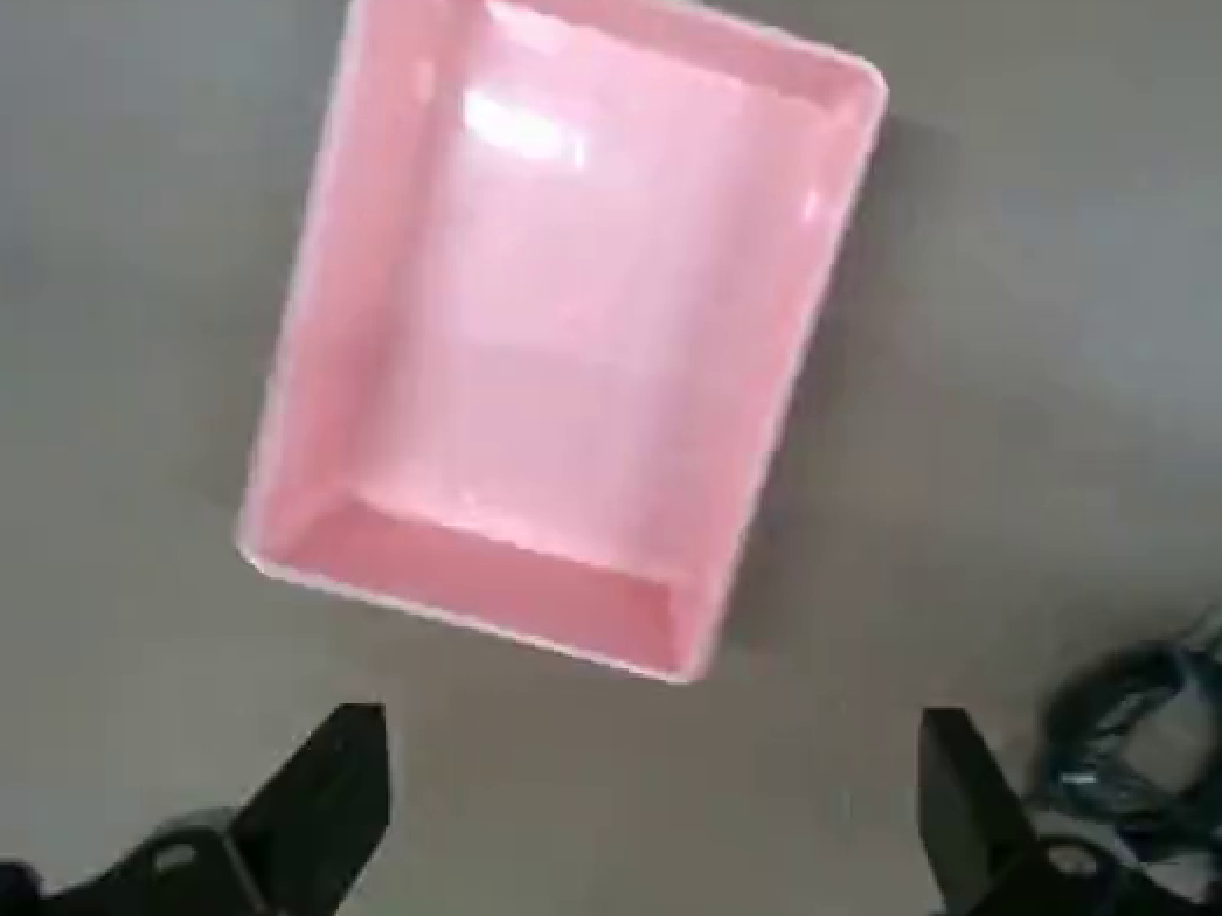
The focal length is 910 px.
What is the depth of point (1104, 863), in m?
0.09
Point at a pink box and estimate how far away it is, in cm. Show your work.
Pixel: (494, 592)
Edges: (303, 231), (799, 364)
Size in pixels = √((799 − 303)² + (364 − 231)²) = 514 px
Physical size ≈ 25.6 cm
Depth = focal length × physical size / size in pixels = 910 × 25.6 / 514 = 45.3 cm
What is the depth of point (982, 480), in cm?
55.4
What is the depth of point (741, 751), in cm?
59.4
